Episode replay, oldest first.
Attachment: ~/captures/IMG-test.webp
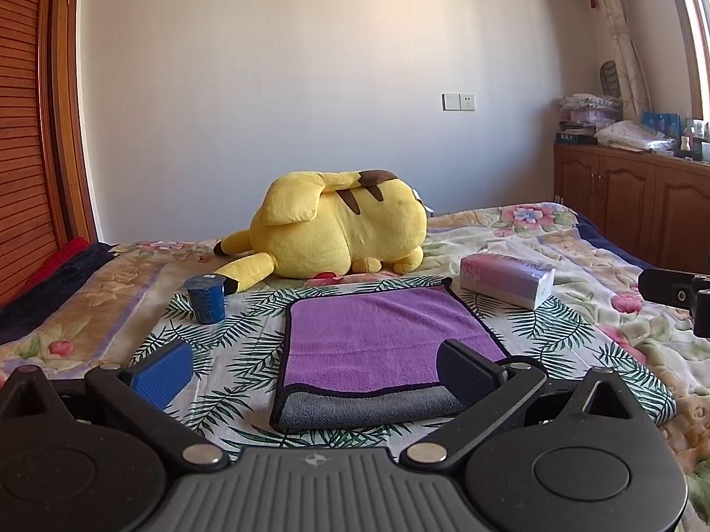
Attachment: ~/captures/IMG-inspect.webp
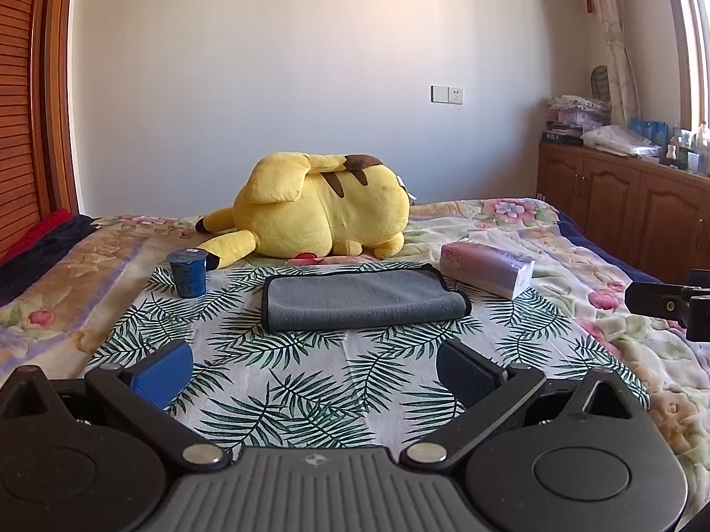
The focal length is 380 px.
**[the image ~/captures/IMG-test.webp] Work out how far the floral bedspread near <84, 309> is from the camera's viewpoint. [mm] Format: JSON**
{"estimate_mm": 601}

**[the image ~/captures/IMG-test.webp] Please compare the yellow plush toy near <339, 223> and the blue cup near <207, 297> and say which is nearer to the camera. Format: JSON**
{"estimate": "blue cup"}

